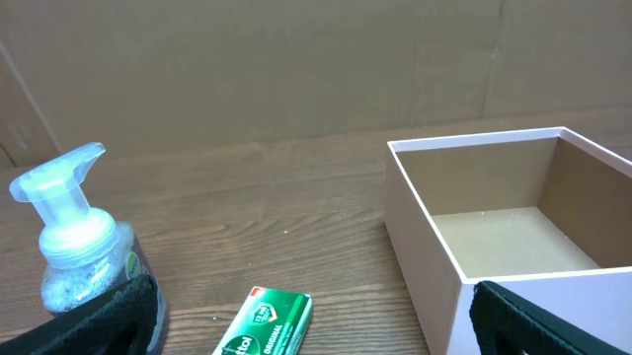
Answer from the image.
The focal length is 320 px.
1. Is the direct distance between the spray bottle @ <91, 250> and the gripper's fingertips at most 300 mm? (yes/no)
yes
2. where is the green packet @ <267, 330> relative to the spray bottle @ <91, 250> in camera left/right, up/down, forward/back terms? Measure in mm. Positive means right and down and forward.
[107, 68, 36]
